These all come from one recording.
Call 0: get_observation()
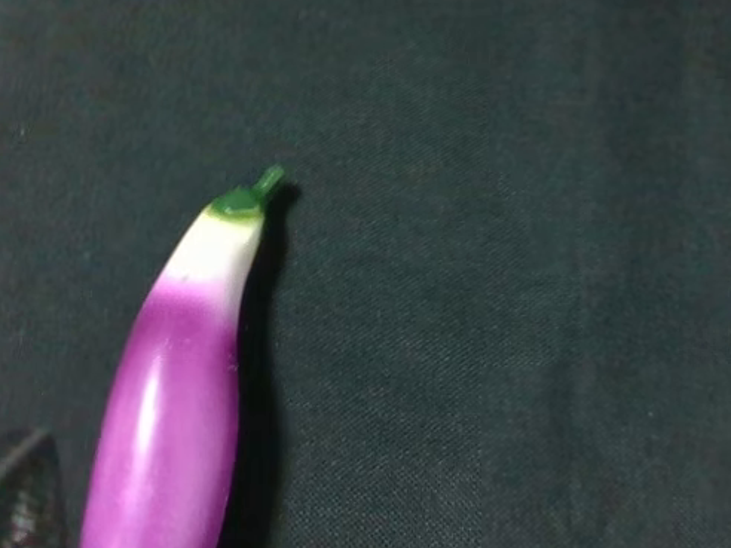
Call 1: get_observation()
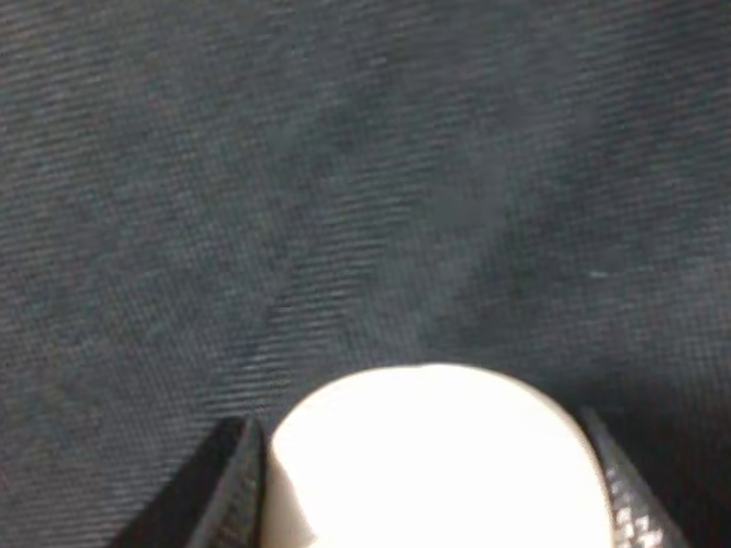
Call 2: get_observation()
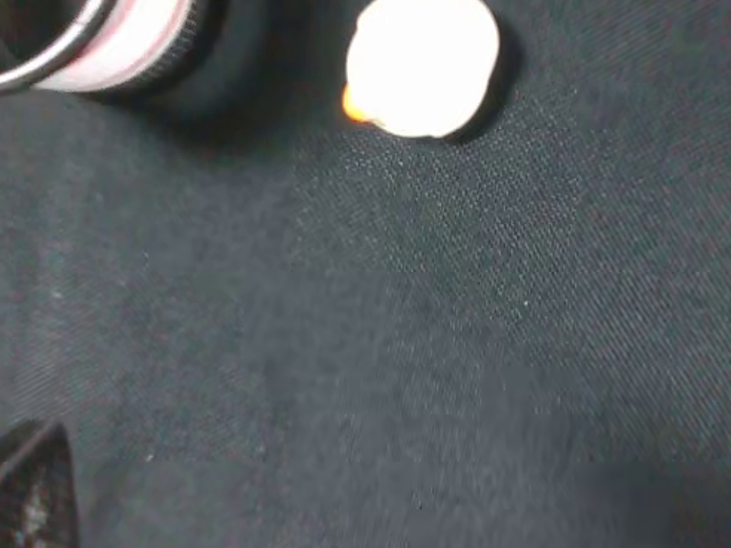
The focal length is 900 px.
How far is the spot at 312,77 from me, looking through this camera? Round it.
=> The camera is 0.31 m from the spot at 312,77.
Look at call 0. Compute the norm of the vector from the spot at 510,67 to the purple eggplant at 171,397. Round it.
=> I get 0.23 m.
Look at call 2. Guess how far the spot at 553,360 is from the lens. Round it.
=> Depth: 0.32 m.
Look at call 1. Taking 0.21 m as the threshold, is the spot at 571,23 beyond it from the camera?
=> no
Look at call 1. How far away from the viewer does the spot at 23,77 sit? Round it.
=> It's about 0.18 m away.
